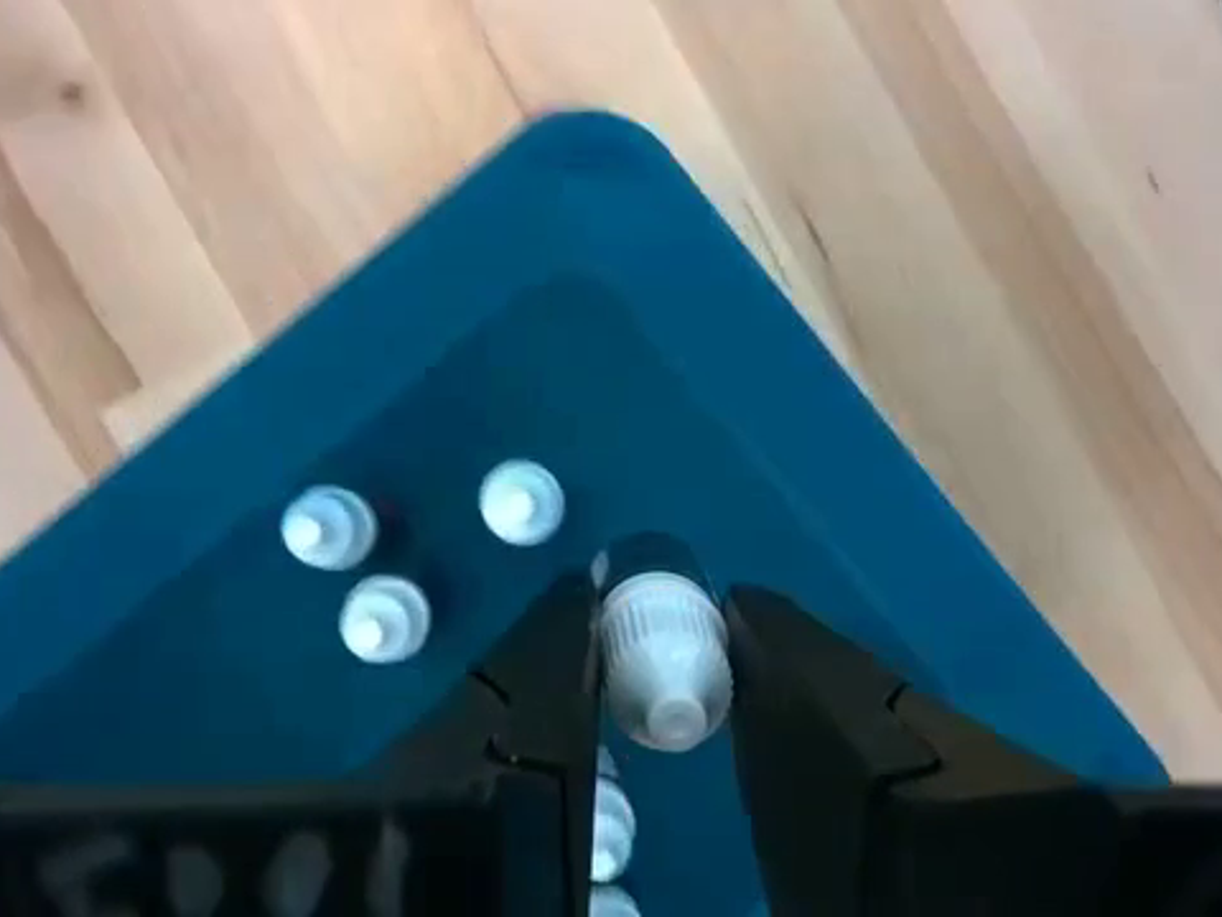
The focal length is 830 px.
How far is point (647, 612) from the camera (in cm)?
9.3
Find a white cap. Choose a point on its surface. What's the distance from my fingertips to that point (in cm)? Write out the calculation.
Where the fingertips would meet: at (671, 611), depth ≈ 11.0 cm
White cap: at (658, 622), depth ≈ 9.1 cm
Forward = object depth - fingertip depth = 9.1 - 11.0 = -1.9 cm
Right of the fingertips ≈ -0.3 cm
Down from the fingertips ≈ -0.2 cm
Straight-line distance = √(forward² + right² + down²) = √((-1.9)² + (-0.3)² + (-0.2)²) = 1.9 cm
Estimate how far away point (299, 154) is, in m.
0.209
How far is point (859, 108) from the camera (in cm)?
21.6
